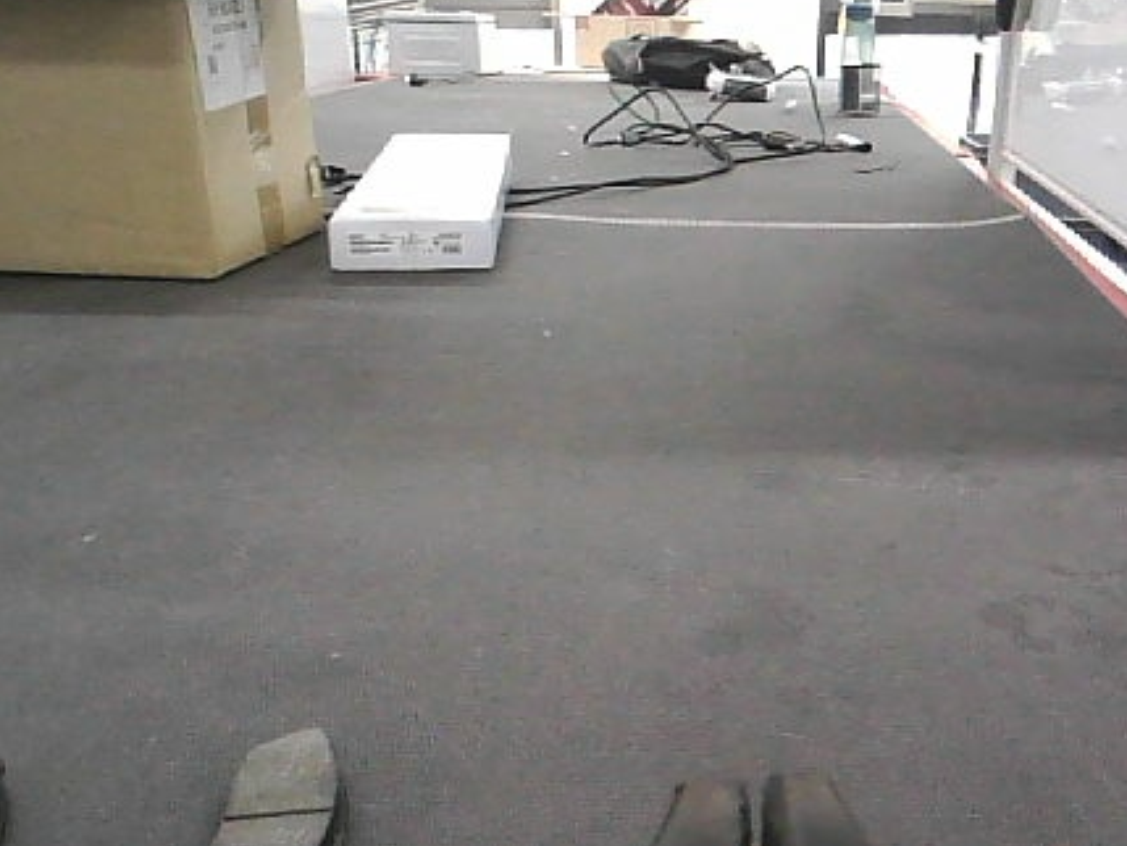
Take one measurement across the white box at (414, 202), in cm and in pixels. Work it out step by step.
Real size ≈ 14.3 cm
Opposite edges: (345, 202), (503, 202)
Size in the image = 503 - 345 = 158 px
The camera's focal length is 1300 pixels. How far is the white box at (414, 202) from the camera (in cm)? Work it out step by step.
Depth = focal length × real size / size in the image = 1300 × 14.3 / 158 = 117.7 cm
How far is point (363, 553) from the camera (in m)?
0.61
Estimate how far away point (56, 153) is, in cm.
107.3
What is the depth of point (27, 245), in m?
1.11
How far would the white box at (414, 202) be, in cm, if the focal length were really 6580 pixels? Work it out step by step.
Depth = focal length × real size / size in the image = 6580 × 14.3 / 158 = 595.5 cm
